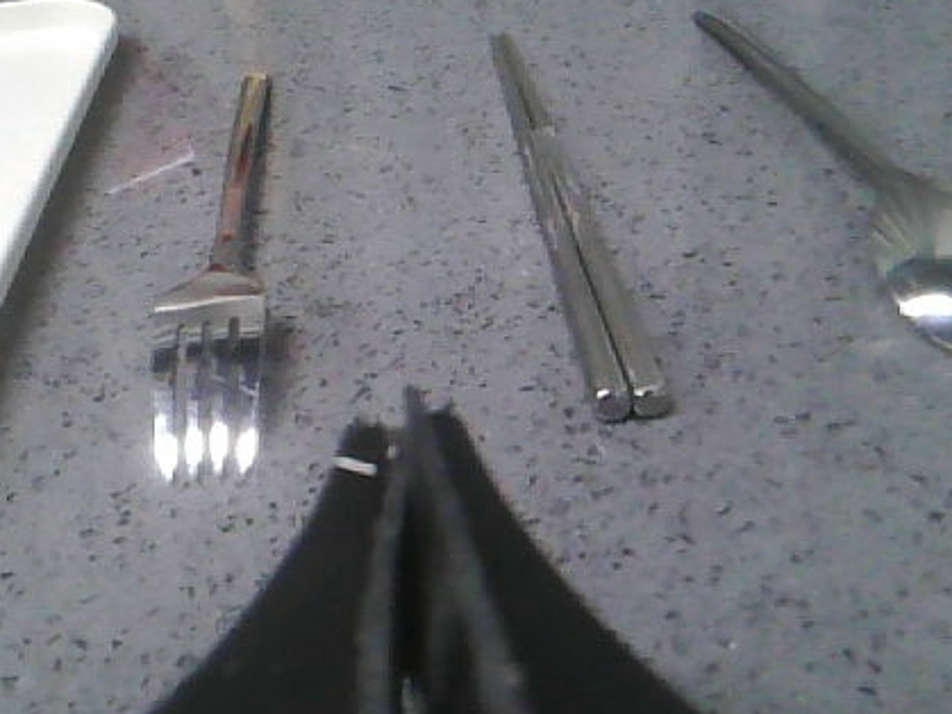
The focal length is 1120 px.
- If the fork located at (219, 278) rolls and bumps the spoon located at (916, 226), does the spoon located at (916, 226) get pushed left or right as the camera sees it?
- Right.
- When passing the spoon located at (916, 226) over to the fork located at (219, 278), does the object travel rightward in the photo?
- No.
